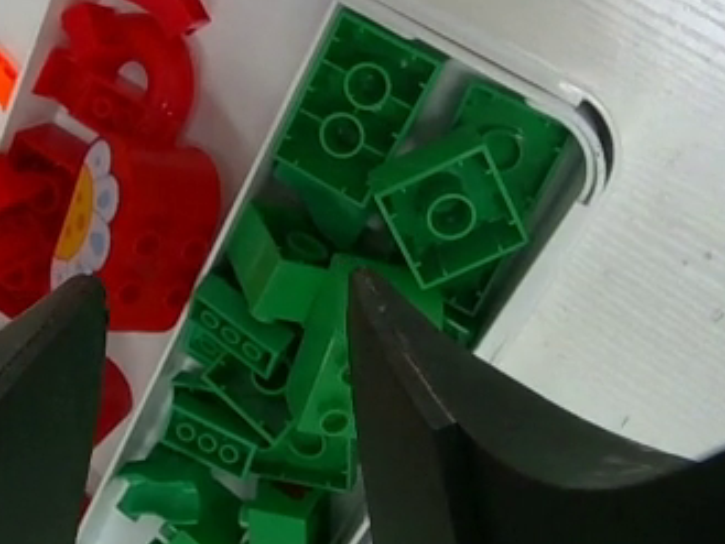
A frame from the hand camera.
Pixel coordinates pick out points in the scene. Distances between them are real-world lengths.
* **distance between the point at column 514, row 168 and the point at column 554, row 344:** 6.9 centimetres.
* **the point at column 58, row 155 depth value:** 27.0 centimetres.
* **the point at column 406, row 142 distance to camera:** 25.2 centimetres.
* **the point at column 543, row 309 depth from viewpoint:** 28.4 centimetres.
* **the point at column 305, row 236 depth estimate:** 26.0 centimetres.
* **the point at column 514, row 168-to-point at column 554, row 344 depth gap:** 4.2 centimetres.
